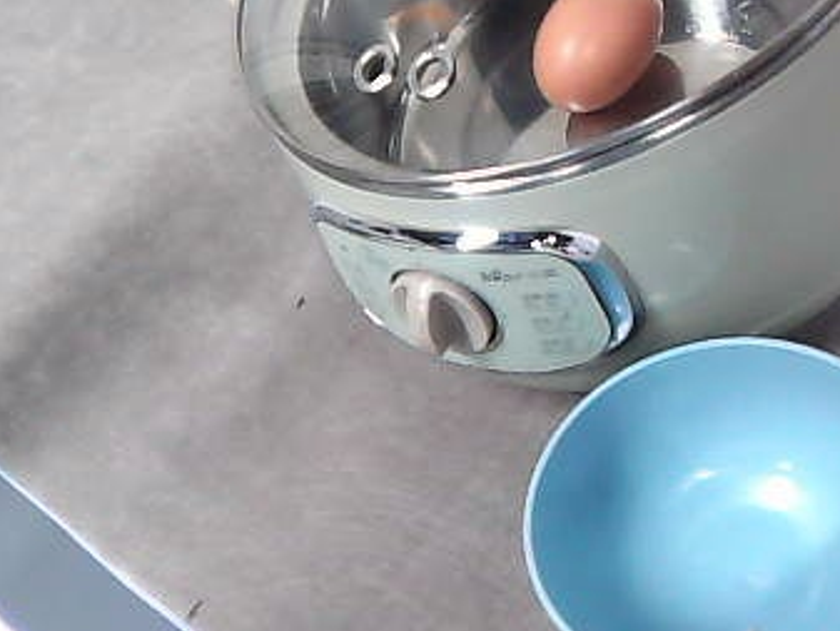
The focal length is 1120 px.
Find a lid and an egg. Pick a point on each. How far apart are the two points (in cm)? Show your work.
Lid: at (395, 3), depth ≈ 44.8 cm
Egg: at (594, 41), depth ≈ 41.2 cm
Difference across the image ≈ 7.7 cm
Depth difference = 44.8 − 41.2 = 3.6 cm
Total distance = √(difference across the image² + depth difference²) = √(7.7² + 3.6²) = 8.5 cm
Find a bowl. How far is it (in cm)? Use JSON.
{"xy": [739, 485], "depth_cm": 38.7}
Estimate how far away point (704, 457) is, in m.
0.390
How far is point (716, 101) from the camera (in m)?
0.309
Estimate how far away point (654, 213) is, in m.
0.332
